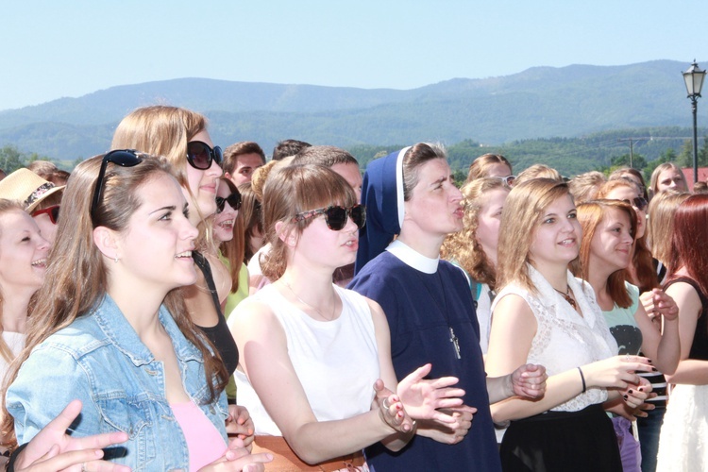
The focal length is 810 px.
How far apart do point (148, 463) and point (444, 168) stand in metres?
2.17

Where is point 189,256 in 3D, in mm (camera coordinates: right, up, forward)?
(-553, -68, 2713)

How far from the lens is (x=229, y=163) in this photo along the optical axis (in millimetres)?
8172

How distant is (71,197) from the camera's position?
261 cm

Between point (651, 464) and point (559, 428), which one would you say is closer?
point (559, 428)

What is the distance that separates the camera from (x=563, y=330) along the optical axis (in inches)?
165

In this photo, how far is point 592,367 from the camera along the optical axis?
388cm

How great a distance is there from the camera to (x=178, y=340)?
283 centimetres

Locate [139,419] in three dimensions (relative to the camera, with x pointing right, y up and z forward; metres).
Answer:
(-0.64, -0.55, 2.42)

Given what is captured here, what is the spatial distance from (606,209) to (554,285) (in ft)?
3.62

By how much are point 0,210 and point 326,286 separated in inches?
74.3

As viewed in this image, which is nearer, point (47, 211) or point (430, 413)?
point (430, 413)

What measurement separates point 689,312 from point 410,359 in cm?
269

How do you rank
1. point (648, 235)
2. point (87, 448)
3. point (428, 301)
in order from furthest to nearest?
point (648, 235)
point (428, 301)
point (87, 448)

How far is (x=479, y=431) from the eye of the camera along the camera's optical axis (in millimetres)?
3570

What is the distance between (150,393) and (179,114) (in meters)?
1.53

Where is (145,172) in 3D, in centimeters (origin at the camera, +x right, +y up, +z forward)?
(-69, 21, 269)

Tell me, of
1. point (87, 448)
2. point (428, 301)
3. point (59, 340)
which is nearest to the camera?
point (87, 448)

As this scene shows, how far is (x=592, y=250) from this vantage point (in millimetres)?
5223

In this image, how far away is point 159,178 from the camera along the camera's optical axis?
2.70 m

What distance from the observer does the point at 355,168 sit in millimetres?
5410

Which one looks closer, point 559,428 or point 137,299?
point 137,299

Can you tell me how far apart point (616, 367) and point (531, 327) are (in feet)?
1.61
